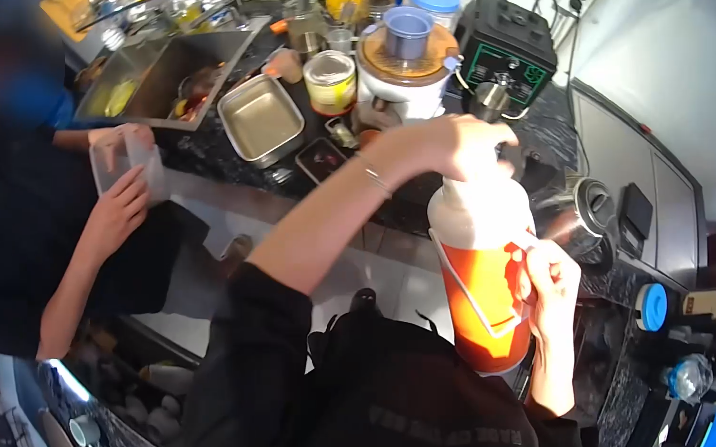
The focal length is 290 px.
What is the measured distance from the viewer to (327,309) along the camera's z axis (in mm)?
1323

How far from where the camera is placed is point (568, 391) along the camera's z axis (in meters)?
0.246

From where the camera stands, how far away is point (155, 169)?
49.6cm

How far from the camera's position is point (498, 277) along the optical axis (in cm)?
30.6

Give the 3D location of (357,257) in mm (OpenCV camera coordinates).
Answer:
(-1, 169, 1428)

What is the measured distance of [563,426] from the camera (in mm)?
223

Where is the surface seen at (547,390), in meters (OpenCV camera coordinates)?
(0.232, 0.198, 0.255)

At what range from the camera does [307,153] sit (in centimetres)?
58.5

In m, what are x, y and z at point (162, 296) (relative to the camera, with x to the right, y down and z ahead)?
(-0.485, 0.167, 0.584)

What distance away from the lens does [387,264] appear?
139.3 cm

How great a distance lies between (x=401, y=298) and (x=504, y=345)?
1021 mm

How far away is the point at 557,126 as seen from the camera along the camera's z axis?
2.027ft

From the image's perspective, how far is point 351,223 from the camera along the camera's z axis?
0.794 ft
